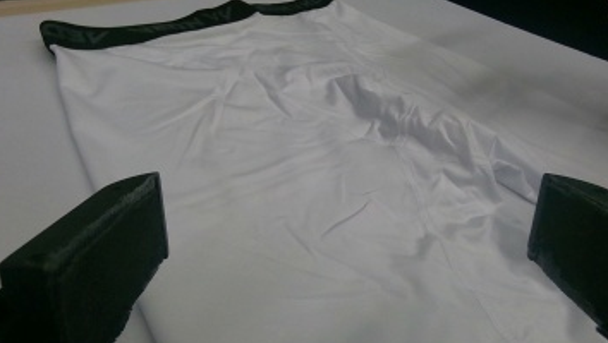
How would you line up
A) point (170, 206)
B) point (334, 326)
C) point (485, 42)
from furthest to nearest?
point (485, 42), point (170, 206), point (334, 326)

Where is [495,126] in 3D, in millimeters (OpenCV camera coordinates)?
(166, -39, 315)

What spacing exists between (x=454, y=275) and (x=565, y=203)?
0.427ft

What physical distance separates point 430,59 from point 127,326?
0.37 metres

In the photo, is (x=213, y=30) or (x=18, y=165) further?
(x=213, y=30)

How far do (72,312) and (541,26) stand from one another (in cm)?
68.2

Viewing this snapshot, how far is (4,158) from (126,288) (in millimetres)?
192

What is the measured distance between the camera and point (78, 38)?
0.30m

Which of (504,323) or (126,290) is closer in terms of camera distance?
(126,290)

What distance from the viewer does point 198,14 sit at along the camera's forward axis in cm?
37.2

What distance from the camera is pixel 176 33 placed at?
1.125 ft

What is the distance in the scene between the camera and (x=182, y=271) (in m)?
0.17

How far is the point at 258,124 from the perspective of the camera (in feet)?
0.87

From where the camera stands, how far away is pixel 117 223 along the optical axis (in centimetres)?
6.6

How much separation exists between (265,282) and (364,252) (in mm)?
55

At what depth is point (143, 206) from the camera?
75mm

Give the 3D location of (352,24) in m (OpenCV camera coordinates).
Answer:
(0.059, -0.175, 0.437)

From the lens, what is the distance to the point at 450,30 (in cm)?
48.1

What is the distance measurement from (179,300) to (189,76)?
190 millimetres

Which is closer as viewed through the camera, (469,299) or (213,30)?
(469,299)

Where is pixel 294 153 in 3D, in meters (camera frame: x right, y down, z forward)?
(-0.006, -0.012, 0.247)

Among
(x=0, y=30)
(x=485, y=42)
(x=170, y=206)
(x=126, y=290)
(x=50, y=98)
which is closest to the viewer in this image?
(x=126, y=290)

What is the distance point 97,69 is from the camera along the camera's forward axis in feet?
0.93
